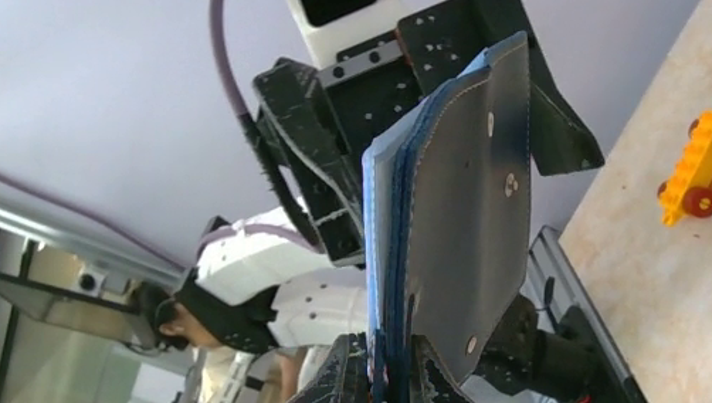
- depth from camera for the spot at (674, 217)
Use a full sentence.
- Measured from the camera, the spot at (674, 217) is 53.6 cm away.
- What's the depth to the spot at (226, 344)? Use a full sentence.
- The camera sees the spot at (226, 344) at a depth of 63.4 cm.
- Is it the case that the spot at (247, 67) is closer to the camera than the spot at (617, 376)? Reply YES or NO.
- NO.
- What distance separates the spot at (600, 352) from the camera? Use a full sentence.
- In this image, the depth of the spot at (600, 352) is roughly 58.8 cm.
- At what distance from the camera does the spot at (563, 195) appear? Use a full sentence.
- The spot at (563, 195) has a depth from the camera of 84.3 cm.
